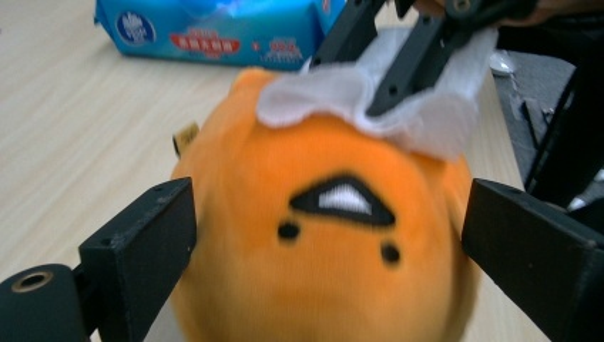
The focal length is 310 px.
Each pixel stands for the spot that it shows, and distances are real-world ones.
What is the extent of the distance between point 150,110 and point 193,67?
0.063 meters

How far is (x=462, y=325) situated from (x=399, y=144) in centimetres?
5.9

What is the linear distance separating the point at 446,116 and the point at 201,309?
0.096 metres

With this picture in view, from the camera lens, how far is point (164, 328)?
0.142 meters

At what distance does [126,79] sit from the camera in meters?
0.271

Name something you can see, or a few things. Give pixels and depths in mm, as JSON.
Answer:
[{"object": "plush toy", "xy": [321, 250], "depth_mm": 81}]

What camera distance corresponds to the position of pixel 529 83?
1412mm

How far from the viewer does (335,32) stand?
13.3 centimetres

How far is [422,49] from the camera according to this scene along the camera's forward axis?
4.35 inches

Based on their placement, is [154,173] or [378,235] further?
[154,173]

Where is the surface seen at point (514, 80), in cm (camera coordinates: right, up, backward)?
(99.0, 42.2, -142.6)

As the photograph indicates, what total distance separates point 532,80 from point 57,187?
179.3cm

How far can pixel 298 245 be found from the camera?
82mm

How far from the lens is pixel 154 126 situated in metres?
0.234

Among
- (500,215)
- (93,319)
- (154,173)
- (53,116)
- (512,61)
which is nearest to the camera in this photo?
(93,319)

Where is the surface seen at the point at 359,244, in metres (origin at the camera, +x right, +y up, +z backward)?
(0.015, -0.019, -0.081)

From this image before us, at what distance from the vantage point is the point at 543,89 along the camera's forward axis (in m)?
1.389

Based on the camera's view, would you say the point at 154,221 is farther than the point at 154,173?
No
